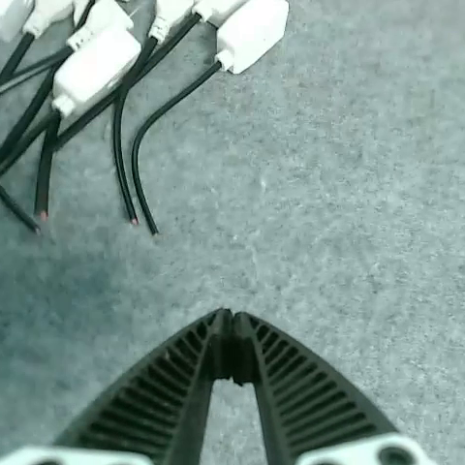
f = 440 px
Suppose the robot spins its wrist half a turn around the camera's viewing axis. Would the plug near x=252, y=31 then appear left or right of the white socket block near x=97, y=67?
left
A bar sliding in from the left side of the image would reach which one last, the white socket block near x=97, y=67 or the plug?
the plug
